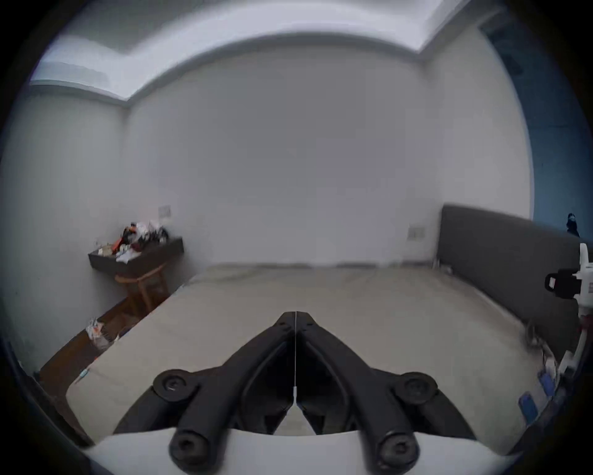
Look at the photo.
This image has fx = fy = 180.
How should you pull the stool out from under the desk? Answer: Grip a leg and slide slowly.
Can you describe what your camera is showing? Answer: My black gripper is in front of a large bed with a pale cover and a grey headboard in a white-walled room, with a cluttered wall-mounted desk and a wooden stool in the far left corner.
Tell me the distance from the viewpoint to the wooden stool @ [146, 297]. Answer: I'd estimate 89.2 cm.
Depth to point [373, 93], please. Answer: Around 97.4 cm.
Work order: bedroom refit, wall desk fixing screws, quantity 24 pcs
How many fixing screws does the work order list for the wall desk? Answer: The work order lists 24 pcs.
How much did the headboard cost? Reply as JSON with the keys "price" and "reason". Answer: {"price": null, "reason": "I can't tell what it cost from a photo."}
